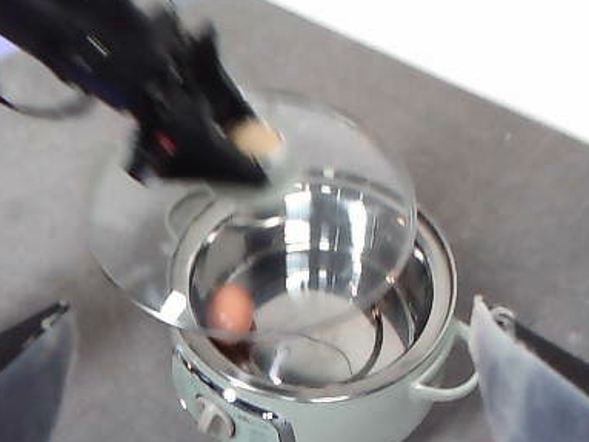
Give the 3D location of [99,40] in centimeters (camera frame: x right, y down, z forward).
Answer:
(-11.7, -10.8, 41.0)

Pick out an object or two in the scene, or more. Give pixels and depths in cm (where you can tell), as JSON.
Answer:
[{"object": "egg", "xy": [228, 308], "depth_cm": 61.5}, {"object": "pot", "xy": [322, 419], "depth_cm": 51.1}, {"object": "lid", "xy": [288, 204]}]

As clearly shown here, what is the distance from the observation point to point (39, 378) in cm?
11.0

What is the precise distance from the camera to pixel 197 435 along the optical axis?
0.619 meters

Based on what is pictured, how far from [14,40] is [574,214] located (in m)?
0.621

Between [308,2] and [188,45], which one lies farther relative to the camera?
[308,2]

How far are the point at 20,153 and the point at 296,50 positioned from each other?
0.405m

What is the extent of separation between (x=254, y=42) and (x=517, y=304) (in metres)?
0.538

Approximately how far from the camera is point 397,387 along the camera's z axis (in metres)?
0.512

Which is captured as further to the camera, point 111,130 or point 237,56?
point 237,56

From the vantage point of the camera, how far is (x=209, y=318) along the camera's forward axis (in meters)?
0.602

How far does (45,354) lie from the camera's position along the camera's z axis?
112mm

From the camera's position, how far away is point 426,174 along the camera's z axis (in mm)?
829

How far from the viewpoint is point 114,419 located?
62.7cm

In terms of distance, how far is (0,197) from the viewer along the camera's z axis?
0.802 meters

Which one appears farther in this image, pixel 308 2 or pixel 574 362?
pixel 308 2

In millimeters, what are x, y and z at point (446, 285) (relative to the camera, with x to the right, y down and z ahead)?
(123, 52, 565)

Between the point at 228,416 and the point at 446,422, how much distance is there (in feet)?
0.702
